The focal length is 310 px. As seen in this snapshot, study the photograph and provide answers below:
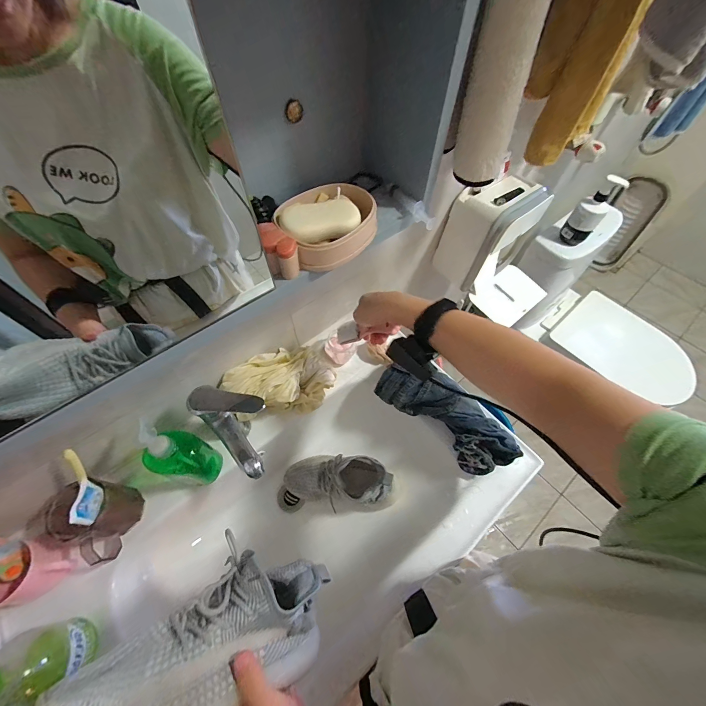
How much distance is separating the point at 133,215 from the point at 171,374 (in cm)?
27.0

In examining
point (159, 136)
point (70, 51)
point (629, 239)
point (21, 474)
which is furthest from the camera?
point (629, 239)

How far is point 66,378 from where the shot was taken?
0.420m

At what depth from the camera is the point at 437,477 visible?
60.4cm

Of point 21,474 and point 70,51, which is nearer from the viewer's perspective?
point 70,51

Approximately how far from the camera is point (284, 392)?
0.535 metres

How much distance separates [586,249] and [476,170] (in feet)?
2.708

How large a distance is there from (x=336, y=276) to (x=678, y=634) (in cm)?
63.0

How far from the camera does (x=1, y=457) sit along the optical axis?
0.399 metres

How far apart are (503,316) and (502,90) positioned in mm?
548

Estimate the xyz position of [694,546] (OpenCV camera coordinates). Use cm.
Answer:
(20.0, 11.4, 17.9)

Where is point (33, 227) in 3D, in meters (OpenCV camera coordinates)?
(-0.484, -0.191, 0.462)

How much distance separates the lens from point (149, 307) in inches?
24.88

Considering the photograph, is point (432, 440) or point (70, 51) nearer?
point (70, 51)

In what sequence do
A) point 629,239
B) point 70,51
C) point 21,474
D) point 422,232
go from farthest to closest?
point 629,239 → point 422,232 → point 21,474 → point 70,51

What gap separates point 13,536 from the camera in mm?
455

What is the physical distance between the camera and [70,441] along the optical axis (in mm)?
437

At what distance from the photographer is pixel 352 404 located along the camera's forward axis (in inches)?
27.18

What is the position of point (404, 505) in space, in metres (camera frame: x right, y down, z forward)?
(0.103, 0.308, 0.614)

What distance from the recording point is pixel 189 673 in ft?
0.842

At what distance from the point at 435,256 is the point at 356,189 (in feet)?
1.495

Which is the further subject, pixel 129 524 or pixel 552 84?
pixel 129 524

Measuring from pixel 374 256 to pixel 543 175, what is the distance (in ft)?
2.722
